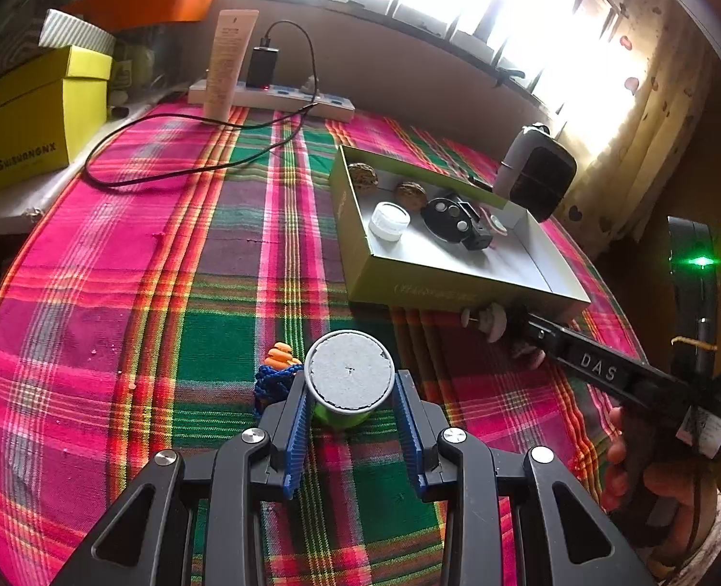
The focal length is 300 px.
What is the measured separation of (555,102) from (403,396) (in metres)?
0.94

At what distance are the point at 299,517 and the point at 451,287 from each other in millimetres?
144

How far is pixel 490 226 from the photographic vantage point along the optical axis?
0.897 feet

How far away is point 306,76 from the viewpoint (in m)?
0.47

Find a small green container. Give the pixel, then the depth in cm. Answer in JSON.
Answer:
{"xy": [347, 385], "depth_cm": 10.3}

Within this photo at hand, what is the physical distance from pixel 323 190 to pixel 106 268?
17.9 centimetres

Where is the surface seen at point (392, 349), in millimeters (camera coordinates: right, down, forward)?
(18, 31, 158)

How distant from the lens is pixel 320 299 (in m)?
0.16

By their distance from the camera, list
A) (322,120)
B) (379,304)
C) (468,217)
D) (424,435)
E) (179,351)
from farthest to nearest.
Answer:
(322,120), (468,217), (379,304), (179,351), (424,435)

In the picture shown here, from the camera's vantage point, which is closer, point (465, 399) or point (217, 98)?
point (465, 399)

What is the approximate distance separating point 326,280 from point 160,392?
0.11 metres

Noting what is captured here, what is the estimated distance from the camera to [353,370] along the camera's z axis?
10.7cm

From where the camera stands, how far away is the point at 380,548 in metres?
0.09

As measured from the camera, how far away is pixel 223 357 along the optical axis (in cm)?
12.3

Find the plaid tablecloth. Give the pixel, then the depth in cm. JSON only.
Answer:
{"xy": [111, 266], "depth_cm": 12.6}

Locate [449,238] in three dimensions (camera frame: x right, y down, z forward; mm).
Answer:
(75, -46, 240)

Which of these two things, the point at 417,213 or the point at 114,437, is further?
the point at 417,213

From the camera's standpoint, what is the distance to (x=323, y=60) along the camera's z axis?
0.46 meters

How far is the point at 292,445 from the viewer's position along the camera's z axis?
74mm
